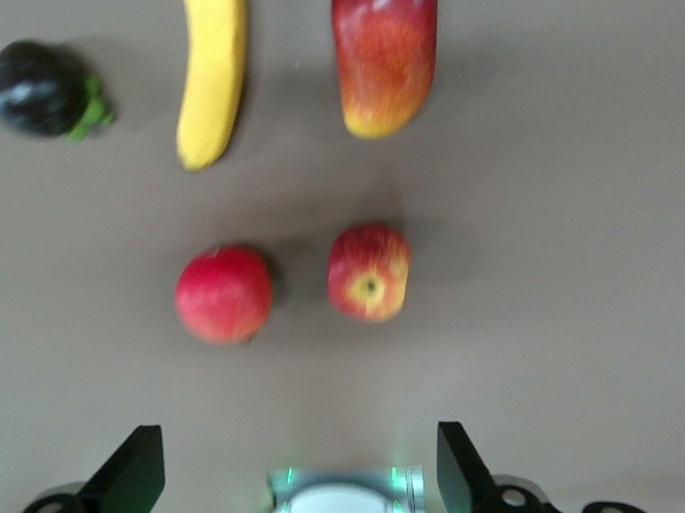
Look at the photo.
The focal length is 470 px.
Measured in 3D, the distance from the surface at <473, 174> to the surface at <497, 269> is 9.3 centimetres.
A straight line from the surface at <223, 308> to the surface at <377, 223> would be 14.1 centimetres long.
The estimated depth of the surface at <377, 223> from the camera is 38.5 centimetres.
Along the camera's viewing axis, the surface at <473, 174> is 36.0 centimetres out.
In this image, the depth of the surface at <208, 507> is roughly 63.5 centimetres.
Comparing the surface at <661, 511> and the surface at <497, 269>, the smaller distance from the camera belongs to the surface at <497, 269>.
